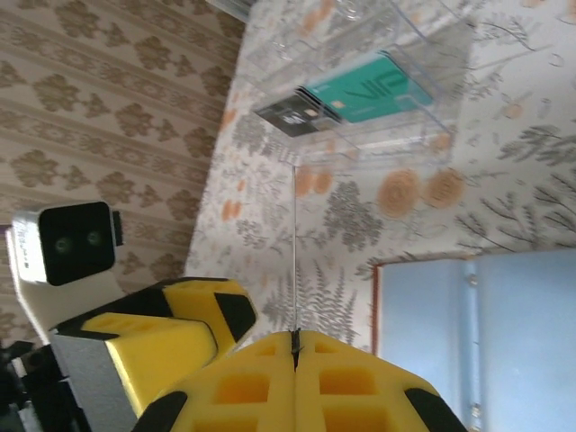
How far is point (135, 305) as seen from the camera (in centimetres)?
20.4

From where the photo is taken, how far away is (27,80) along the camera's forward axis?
600 millimetres

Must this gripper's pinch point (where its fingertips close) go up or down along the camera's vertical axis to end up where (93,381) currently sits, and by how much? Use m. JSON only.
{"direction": "down", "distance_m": 0.034}

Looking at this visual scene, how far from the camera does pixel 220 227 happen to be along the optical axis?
0.595 meters

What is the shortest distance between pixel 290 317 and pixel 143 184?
19.06 inches

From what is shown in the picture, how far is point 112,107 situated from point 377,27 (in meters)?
0.535

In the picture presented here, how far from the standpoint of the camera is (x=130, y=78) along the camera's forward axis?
68.3cm

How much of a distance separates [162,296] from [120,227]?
0.174 ft

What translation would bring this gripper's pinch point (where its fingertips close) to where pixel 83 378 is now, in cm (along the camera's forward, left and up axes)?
(5.5, 9.0, -3.4)

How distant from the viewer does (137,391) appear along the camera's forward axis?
0.442ft

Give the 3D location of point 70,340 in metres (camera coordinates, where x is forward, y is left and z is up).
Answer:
(0.149, 0.095, -0.054)

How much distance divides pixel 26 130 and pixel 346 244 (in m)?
0.610

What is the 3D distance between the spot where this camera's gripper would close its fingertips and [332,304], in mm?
235

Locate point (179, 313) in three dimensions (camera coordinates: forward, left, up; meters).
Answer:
(0.195, 0.062, -0.054)

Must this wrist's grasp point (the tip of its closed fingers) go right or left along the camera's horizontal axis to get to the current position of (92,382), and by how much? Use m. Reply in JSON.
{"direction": "left", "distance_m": 0.085}

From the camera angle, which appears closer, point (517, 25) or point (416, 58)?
point (517, 25)

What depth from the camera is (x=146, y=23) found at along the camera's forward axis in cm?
68.9

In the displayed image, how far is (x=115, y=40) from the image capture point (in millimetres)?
664

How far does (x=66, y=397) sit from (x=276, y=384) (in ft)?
0.499

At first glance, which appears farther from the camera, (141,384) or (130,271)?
(130,271)

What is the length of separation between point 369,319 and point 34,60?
0.697 meters

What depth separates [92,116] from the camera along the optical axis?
25.78 inches

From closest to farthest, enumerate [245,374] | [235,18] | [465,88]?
[245,374] → [465,88] → [235,18]

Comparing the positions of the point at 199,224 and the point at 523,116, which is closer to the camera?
the point at 523,116

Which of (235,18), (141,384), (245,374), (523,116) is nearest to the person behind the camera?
(245,374)

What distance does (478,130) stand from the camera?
0.237 m

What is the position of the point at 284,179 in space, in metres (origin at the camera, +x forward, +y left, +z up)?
(0.447, 0.007, 0.046)
